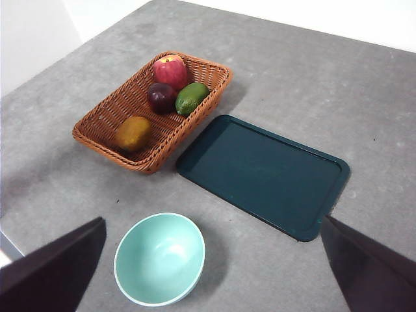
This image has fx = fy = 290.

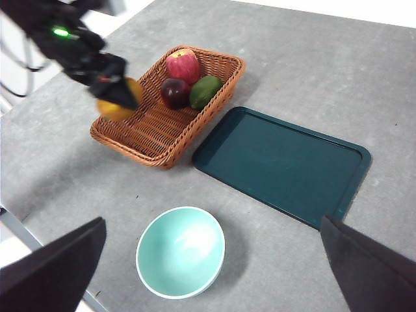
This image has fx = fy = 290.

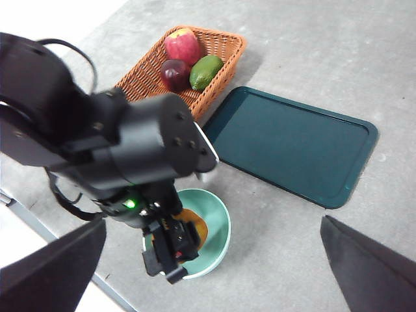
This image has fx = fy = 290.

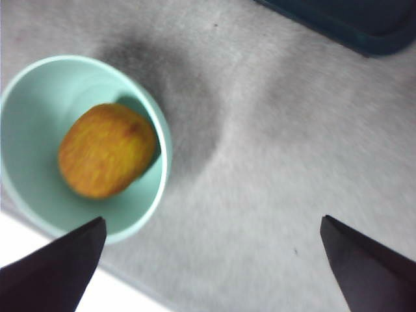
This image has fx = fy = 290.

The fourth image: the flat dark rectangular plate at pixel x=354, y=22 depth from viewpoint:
189 mm
